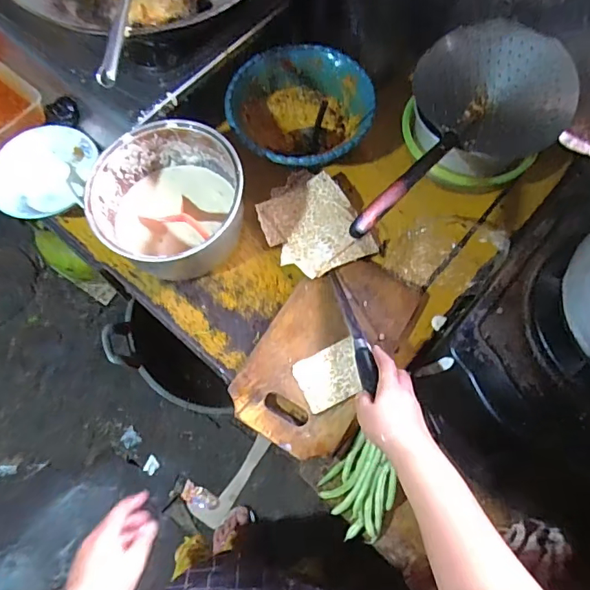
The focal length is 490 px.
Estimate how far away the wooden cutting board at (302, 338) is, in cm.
64.5
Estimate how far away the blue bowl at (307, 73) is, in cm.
75.8
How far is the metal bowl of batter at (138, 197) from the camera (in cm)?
68.3
